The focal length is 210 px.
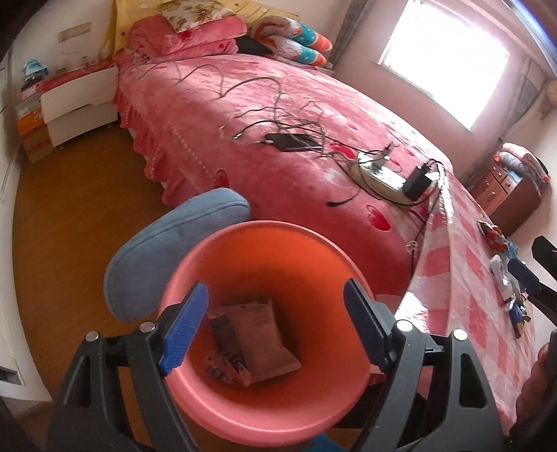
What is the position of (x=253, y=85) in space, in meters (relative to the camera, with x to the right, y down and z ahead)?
(-0.085, -0.558, 0.704)

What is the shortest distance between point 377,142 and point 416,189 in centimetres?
36.0

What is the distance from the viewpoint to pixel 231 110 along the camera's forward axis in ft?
1.521

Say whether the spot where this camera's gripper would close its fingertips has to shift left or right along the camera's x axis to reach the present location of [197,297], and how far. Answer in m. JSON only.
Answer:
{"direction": "left", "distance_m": 0.039}

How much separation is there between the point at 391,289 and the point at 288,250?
0.177 m

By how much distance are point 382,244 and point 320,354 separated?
0.186 m

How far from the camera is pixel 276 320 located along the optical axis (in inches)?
13.13

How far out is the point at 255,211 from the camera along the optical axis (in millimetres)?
370

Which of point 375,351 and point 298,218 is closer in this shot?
point 375,351

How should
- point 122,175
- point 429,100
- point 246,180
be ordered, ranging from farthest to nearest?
point 429,100
point 122,175
point 246,180

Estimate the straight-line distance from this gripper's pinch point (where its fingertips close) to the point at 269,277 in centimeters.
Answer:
15.9

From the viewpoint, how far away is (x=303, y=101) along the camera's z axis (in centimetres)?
70.7

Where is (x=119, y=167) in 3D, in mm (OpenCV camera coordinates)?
(-797, -307, 846)

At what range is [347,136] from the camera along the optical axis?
58.7 centimetres

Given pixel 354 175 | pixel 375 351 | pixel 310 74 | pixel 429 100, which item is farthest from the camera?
pixel 429 100

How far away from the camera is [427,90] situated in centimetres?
171.8

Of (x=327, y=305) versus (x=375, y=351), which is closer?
(x=375, y=351)

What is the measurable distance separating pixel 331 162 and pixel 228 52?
4.304ft

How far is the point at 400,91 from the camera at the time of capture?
1.922 metres

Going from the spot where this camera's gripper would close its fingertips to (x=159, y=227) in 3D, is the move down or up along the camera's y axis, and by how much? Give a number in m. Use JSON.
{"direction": "up", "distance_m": 0.034}

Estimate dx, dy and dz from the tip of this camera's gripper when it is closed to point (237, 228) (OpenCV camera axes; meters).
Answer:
(-0.038, -0.033, 0.083)

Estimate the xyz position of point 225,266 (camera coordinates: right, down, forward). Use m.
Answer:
(-0.055, 0.044, 0.232)

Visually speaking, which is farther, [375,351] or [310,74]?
[310,74]

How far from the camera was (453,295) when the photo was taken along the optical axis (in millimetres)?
152

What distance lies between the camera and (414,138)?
1.021 metres

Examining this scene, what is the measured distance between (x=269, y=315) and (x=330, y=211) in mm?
186

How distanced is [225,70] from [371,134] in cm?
72.8
